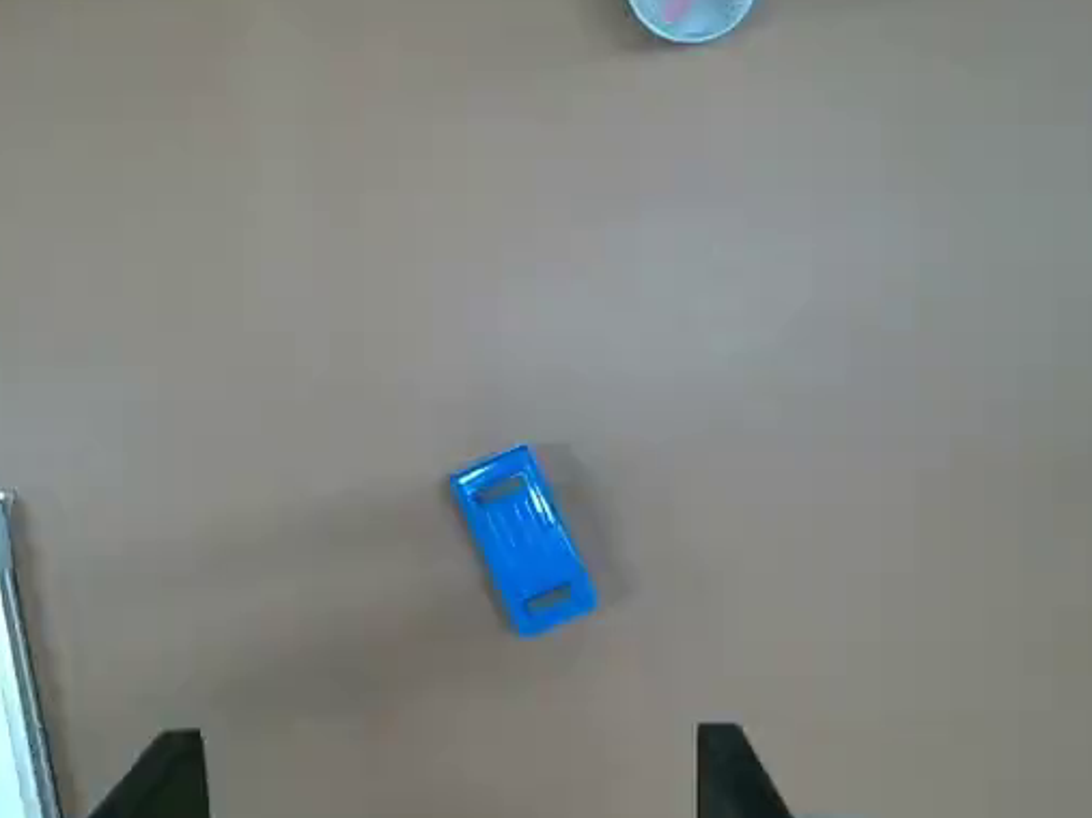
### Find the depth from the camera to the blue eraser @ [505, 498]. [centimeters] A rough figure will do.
Roughly 50cm.

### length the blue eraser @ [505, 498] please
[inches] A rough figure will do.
Roughly 4in.

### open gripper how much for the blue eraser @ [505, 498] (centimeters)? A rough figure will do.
5cm or so.

